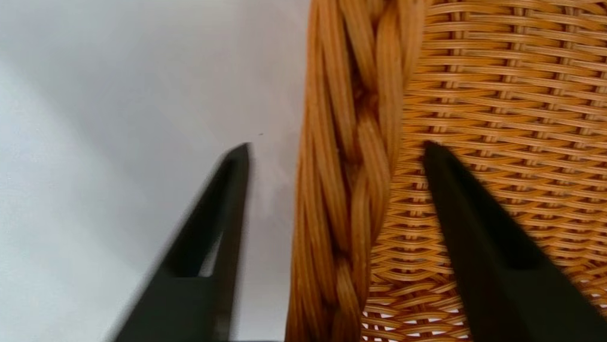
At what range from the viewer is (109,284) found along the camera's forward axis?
14.9 cm

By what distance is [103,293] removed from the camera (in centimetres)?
15.0

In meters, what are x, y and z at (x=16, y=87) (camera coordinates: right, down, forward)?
(-0.087, -0.026, 0.119)

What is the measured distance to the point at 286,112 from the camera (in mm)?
141

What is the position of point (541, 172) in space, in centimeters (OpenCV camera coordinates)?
(11.0, 0.1, 17.5)

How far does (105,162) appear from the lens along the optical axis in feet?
0.432

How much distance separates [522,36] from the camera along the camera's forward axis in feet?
0.495

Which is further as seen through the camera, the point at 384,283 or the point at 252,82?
the point at 384,283

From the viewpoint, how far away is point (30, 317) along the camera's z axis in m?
0.147

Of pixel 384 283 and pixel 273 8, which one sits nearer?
pixel 273 8

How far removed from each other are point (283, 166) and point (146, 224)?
5.5cm

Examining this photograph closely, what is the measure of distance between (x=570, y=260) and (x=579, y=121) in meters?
0.076

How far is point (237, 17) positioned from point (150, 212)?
0.075 meters

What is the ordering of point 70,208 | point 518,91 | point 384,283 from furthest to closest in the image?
point 384,283 > point 518,91 > point 70,208

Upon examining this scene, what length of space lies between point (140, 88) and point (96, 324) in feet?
0.318

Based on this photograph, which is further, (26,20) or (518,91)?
(518,91)

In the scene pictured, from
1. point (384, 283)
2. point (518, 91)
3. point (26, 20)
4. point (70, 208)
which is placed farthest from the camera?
point (384, 283)

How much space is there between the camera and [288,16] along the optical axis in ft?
0.422

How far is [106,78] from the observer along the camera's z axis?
123 mm

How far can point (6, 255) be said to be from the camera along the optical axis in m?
0.137

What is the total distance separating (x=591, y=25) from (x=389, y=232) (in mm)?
120

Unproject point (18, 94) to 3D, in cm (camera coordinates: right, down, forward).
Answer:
(-8.7, -2.3, 11.8)
